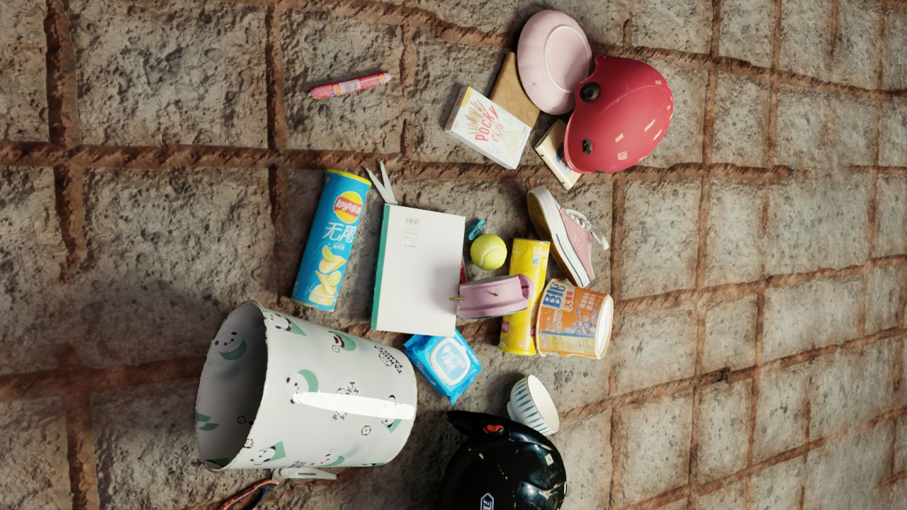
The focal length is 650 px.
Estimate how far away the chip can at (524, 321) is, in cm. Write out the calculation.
Edge pixels: (531, 240), (516, 354)
Real size parallel to the image plane ≈ 21.6 cm
Size in the image = √((531 − 516)² + (354 − 240)²) = 115 px
Depth = focal length × real size / size in the image = 650 × 21.6 / 115 = 122.1 cm
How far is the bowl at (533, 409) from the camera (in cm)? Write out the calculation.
Edge pixels: (533, 375), (533, 429)
Real size parallel to the image plane ≈ 10.3 cm
Size in the image = 429 − 375 = 54 px
Depth = focal length × real size / size in the image = 650 × 10.3 / 54 = 124.0 cm
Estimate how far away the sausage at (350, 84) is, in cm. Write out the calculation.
Edge pixels: (308, 95), (392, 76)
Real size parallel to the image plane ≈ 13.6 cm
Size in the image = √((392 − 308)² + (95 − 76)²) = 86 px
Depth = focal length × real size / size in the image = 650 × 13.6 / 86 = 102.8 cm
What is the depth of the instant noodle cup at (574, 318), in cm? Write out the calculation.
Edge pixels: (567, 282), (567, 356)
Real size parallel to the image plane ≈ 13.9 cm
Size in the image = 356 − 282 = 74 px
Depth = focal length × real size / size in the image = 650 × 13.9 / 74 = 122.1 cm
